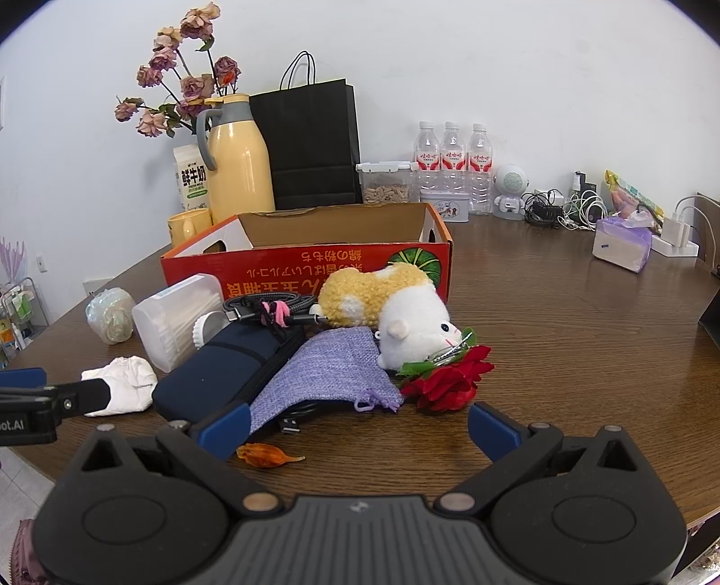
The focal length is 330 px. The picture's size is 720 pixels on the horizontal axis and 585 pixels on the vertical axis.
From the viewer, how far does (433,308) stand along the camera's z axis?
245 millimetres

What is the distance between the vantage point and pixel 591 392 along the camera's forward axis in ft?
0.707

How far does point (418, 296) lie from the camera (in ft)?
0.841

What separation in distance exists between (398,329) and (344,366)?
0.048m

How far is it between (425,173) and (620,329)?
56.7 cm

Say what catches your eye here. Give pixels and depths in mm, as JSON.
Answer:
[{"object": "purple pouch", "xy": [329, 374], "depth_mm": 225}]

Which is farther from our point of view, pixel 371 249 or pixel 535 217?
pixel 535 217

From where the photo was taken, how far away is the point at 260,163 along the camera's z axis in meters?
0.597

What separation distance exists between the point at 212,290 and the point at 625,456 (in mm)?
319

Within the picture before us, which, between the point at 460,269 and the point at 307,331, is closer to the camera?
the point at 307,331

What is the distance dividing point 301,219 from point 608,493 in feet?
1.797

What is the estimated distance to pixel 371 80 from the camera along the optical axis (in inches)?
25.70

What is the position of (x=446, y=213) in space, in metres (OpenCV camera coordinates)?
(0.182, -0.239, 0.673)

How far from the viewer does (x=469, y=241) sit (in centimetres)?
54.8

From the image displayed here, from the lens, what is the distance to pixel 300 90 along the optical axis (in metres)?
0.599

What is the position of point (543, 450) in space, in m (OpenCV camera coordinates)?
(0.047, 0.032, 0.073)

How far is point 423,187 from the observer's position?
2.334ft

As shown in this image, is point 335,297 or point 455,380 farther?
point 335,297
